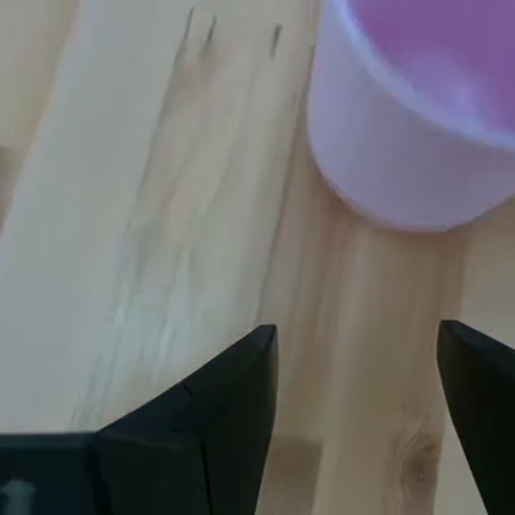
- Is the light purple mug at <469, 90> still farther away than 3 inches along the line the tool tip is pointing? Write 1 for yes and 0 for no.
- 1
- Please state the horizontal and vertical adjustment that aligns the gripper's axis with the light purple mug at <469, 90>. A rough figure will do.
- 2 inches right, then 2 inches up
